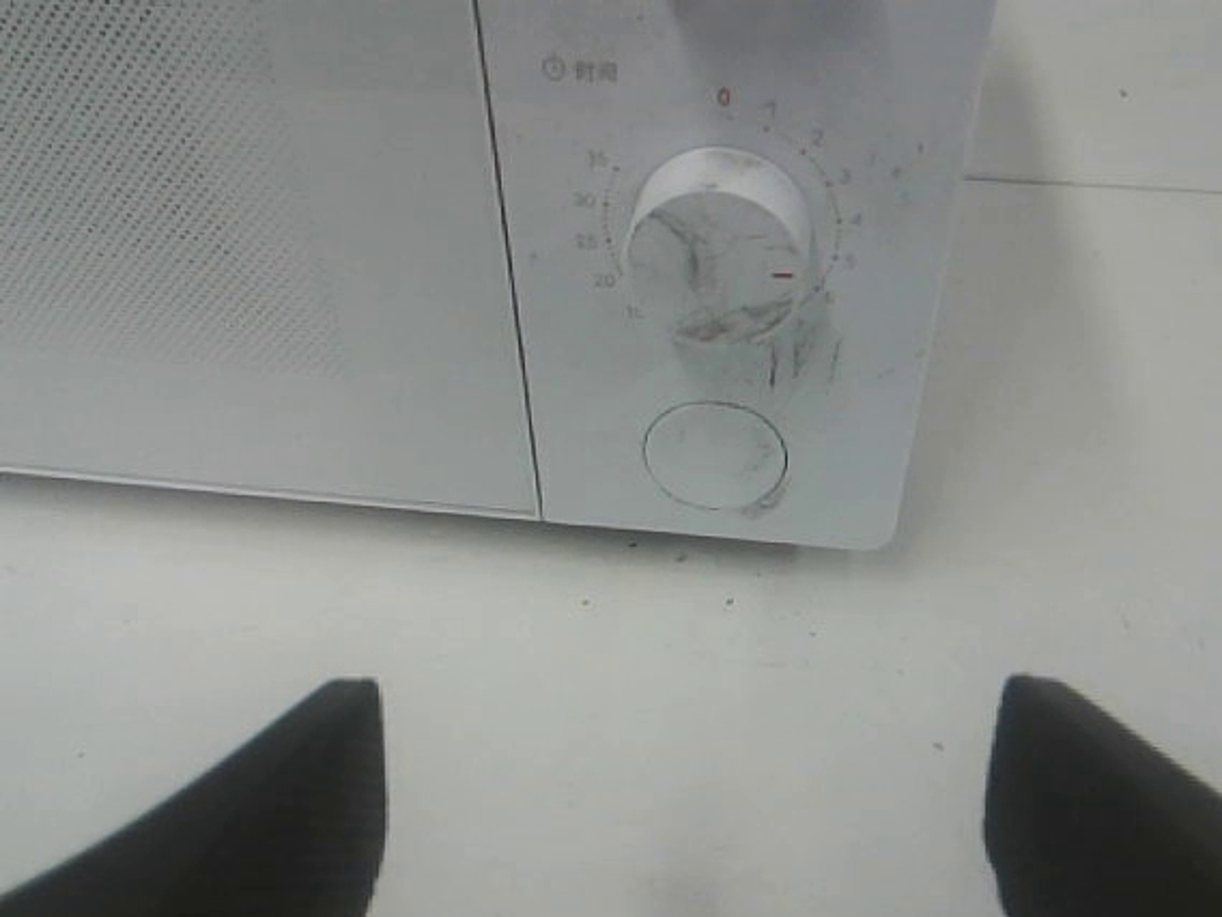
the round button located at (715, 457) grip opening (meters): 0.03
the round button located at (715, 457) distance to camera (meters): 0.26
